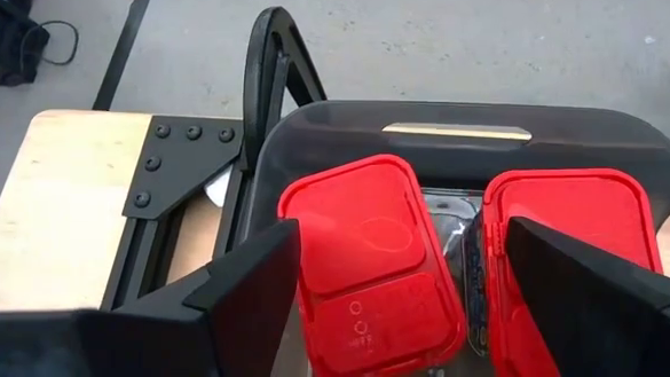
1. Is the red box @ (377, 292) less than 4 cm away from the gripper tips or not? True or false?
True.
